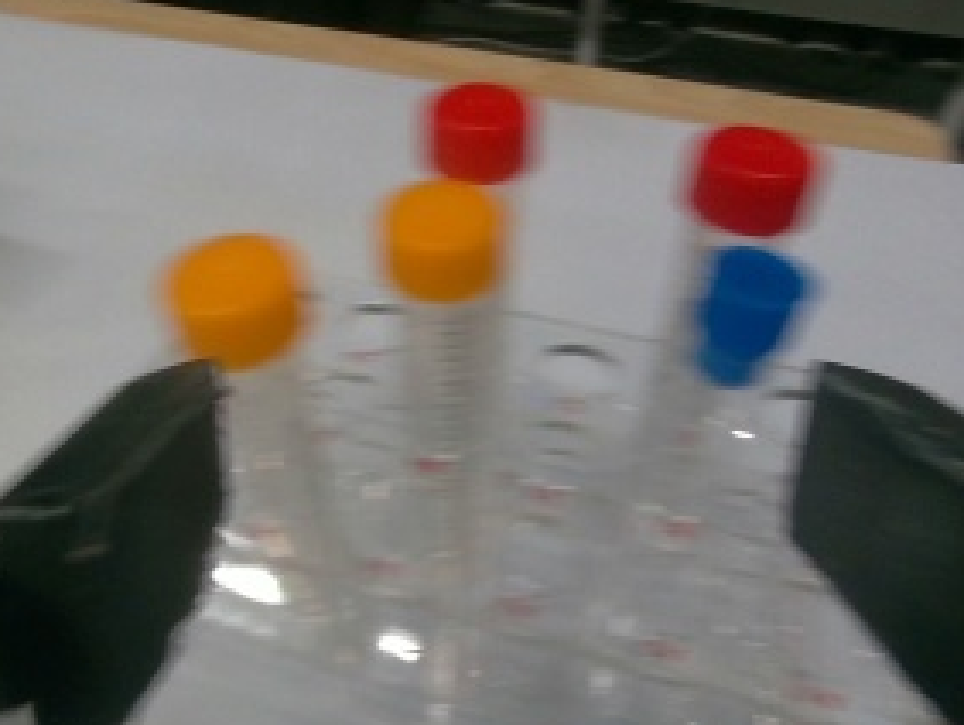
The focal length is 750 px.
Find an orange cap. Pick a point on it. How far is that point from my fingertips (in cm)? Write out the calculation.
Where the fingertips would meet: pixel (491, 405), depth ≈ 11.2 cm
Orange cap: pixel (234, 278), depth ≈ 10.7 cm
Forward = object depth - fingertip depth = 10.7 - 11.2 = -0.5 cm
Right of the fingertips ≈ -3.7 cm
Down from the fingertips ≈ -1.8 cm
Total distance = √(forward² + right² + down²) = √((-0.5)² + (-3.7)² + (-1.8)²) = 4.1 cm
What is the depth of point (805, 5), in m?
1.504
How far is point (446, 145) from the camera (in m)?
0.129
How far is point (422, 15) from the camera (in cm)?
212.7
